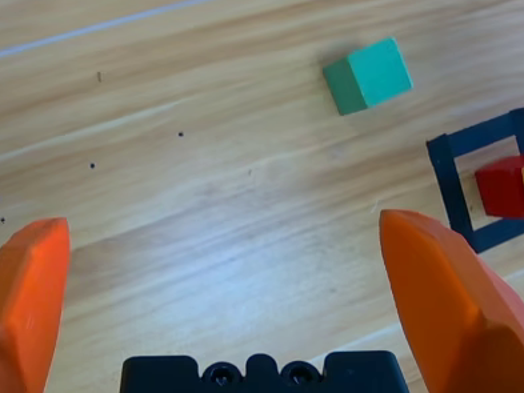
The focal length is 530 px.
Edge to edge, the green cube spans fifty-five millimetres.
The depth of the green cube is three hundred sixty-four millimetres.
